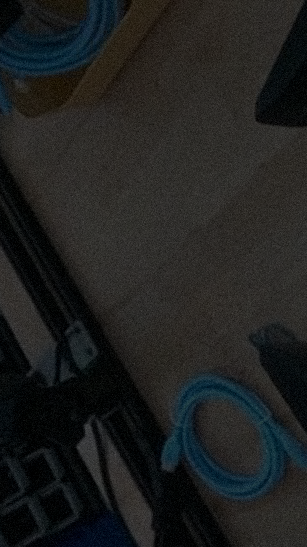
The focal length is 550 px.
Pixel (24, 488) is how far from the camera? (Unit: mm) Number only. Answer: 2114
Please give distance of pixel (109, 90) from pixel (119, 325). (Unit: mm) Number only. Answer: 260
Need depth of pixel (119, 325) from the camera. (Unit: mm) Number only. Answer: 646
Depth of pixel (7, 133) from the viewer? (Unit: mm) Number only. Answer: 713
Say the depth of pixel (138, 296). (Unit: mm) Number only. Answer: 612
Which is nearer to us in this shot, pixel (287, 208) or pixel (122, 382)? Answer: pixel (287, 208)
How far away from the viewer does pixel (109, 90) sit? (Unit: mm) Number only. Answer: 567
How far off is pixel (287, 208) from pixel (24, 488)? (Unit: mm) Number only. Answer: 1976
